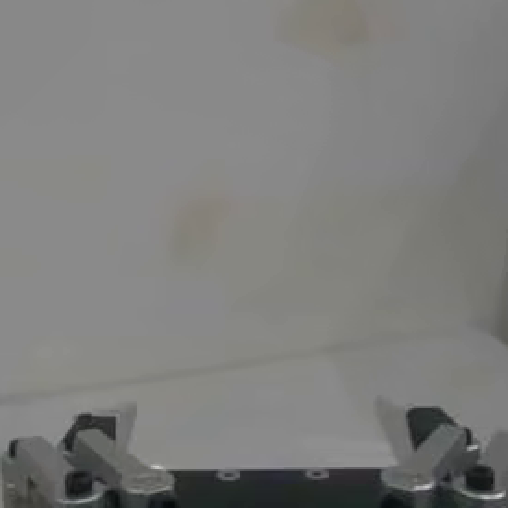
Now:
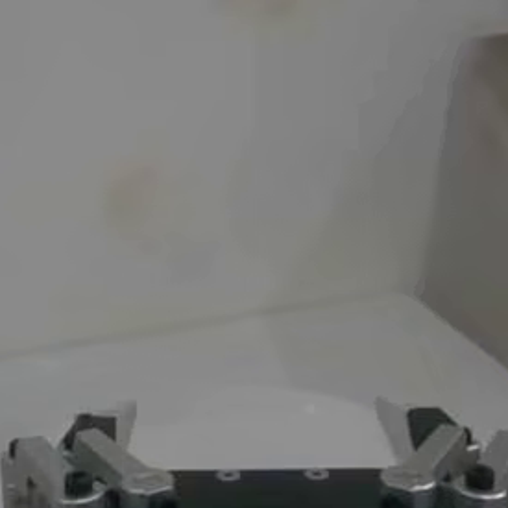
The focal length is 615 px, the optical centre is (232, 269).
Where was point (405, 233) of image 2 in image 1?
[482, 268]
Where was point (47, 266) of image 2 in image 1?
[112, 303]
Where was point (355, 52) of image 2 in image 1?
[430, 82]
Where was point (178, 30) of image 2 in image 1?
[247, 63]
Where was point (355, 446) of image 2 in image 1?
hidden
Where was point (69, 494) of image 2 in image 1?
on the gripper
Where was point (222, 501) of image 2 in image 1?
on the gripper
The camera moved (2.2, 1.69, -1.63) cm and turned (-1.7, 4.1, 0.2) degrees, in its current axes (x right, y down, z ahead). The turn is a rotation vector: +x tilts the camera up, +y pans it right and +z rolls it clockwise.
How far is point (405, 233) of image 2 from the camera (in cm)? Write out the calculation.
In image 1: (482, 268)
Lens distortion: small
With the camera's turn undone = (482, 268) rotated by (1.7, -4.1, -0.2) degrees = (432, 249)
Shift in x = 432 - 405 = 27 px
Pixels from centre = 432 - 232 = 200 px
Depth = (focal length * move right - pixels from centre * move ahead) / shift = (615 * 2.2 - 200 * (-1.63)) / 27 = (1353 - (-326)) / 27 = 1679 / 27 = 62.2 cm
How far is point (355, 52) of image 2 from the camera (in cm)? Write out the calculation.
In image 1: (430, 82)
Lens distortion: small
With the camera's turn undone = (430, 82) rotated by (1.7, -4.1, -0.2) degrees = (383, 65)
Shift in x = 383 - 355 = 28 px
Pixels from centre = 383 - 232 = 151 px
Depth = (focal length * move right - pixels from centre * move ahead) / shift = (615 * 2.2 - 151 * (-1.63)) / 28 = (1353 - (-246.13)) / 28 = 1599.13 / 28 = 57.1 cm
